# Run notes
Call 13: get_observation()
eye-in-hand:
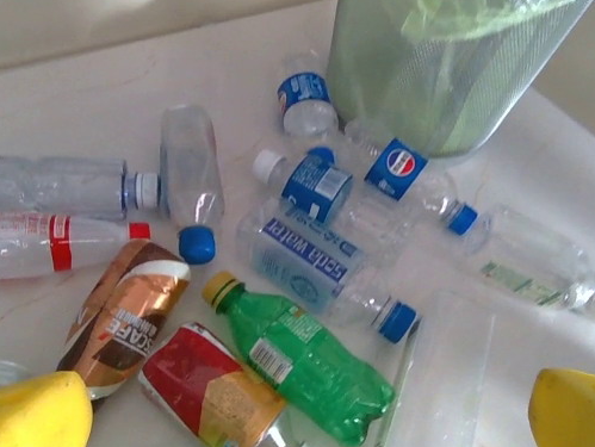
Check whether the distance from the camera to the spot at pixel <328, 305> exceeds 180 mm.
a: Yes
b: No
a
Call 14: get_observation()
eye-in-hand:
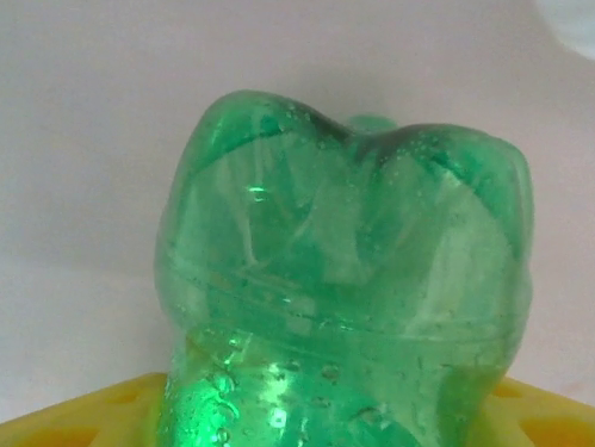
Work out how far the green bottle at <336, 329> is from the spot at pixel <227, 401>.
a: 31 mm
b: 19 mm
b
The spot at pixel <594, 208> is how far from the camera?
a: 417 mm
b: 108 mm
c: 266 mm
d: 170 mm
b
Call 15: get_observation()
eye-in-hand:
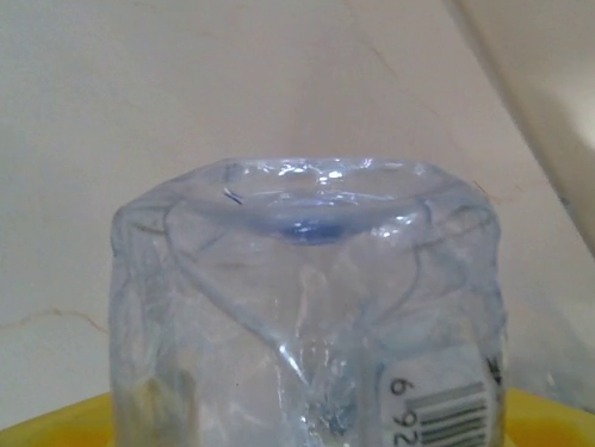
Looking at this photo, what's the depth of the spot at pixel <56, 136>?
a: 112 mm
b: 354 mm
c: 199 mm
c
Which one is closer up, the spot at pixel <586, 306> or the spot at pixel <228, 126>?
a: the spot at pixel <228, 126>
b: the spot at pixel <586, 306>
a
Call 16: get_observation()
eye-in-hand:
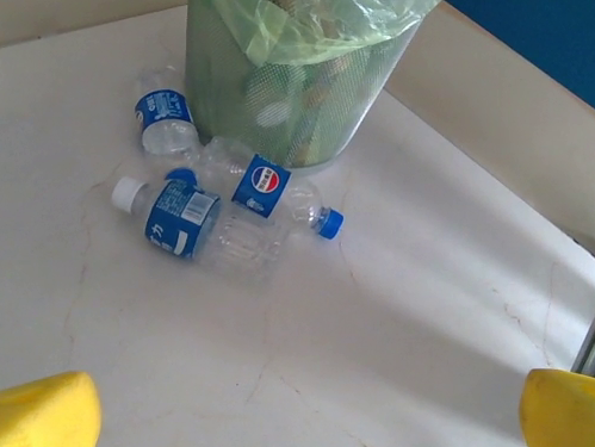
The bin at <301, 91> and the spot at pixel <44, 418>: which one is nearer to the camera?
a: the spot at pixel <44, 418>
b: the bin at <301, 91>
a
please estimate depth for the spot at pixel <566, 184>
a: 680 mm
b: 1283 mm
a
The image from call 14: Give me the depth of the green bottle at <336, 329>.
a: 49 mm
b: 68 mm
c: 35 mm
b
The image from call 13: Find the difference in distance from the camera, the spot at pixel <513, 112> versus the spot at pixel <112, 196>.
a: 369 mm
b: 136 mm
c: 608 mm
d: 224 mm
d
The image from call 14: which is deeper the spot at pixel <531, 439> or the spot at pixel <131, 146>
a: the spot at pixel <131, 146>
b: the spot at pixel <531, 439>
a
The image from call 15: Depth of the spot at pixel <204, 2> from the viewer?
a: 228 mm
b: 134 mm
a
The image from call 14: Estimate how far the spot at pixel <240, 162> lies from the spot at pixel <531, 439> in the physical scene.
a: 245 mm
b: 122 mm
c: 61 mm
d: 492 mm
c
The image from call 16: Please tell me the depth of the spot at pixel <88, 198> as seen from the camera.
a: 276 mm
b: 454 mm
b
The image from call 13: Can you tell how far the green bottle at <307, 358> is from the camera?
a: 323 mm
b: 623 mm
a
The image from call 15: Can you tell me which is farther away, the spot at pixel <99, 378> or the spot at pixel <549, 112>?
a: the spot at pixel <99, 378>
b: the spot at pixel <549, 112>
b
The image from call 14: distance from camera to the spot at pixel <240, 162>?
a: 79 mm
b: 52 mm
a
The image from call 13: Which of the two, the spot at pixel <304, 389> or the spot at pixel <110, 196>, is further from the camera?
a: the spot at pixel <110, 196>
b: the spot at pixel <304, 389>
a
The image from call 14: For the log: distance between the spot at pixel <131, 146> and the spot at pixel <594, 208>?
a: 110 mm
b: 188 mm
a
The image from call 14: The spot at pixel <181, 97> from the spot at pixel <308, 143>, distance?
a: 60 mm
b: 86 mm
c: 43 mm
c
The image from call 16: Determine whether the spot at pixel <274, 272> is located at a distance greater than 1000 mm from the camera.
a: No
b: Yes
a
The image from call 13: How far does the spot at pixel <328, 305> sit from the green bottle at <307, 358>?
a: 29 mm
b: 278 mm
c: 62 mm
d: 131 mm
c
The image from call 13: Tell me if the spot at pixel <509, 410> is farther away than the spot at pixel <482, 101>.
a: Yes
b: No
b
